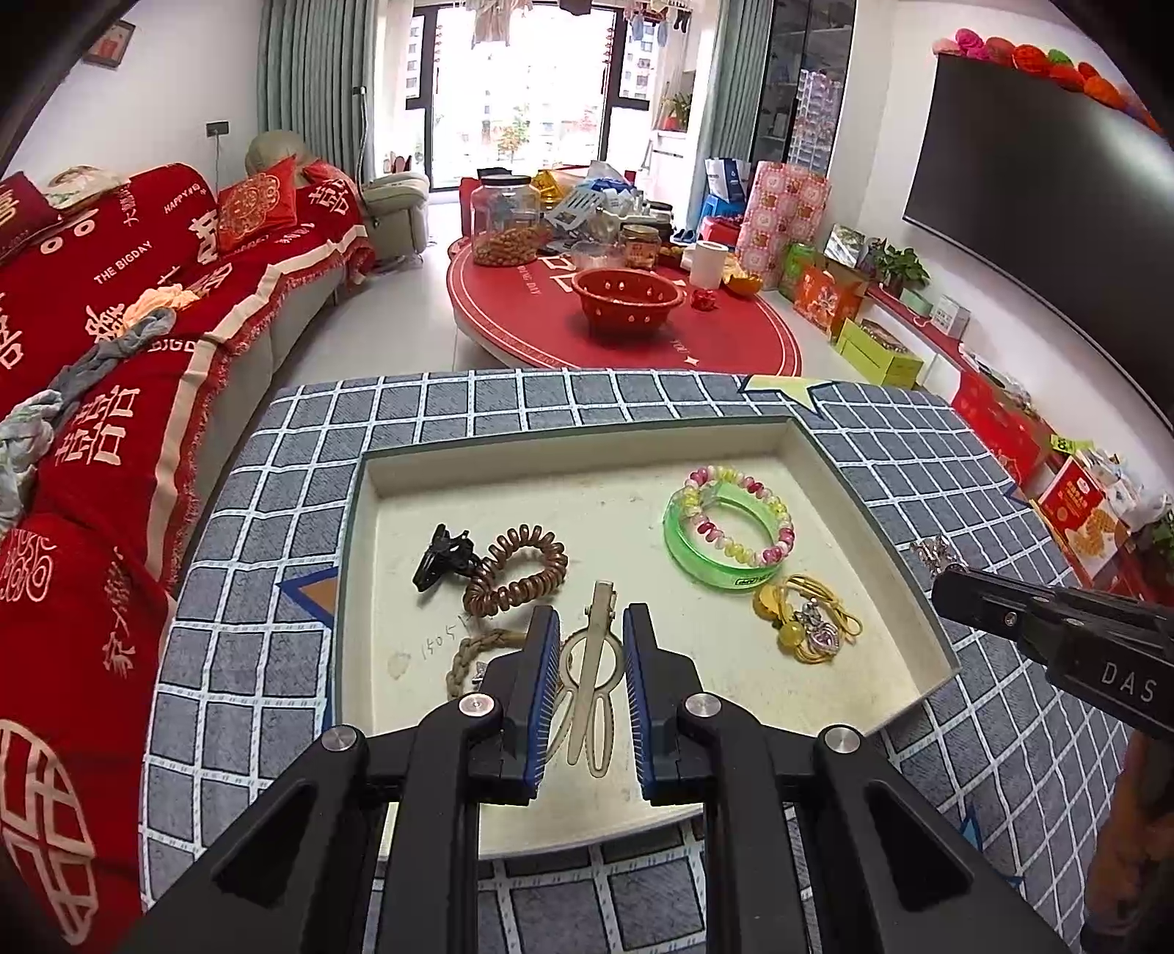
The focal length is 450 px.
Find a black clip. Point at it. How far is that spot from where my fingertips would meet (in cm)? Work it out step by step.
Where the fingertips would meet: at (591, 620), depth ≈ 13.1 cm
Black clip: at (450, 555), depth ≈ 21.3 cm
Forward = object depth - fingertip depth = 21.3 - 13.1 = 8.2 cm
Right of the fingertips ≈ -6.9 cm
Down from the fingertips ≈ -0.9 cm
Straight-line distance = √(forward² + right² + down²) = √(8.2² + (-6.9)² + (-0.9)²) = 10.8 cm
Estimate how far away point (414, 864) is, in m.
0.040
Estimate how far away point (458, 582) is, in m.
0.222
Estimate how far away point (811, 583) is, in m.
0.231
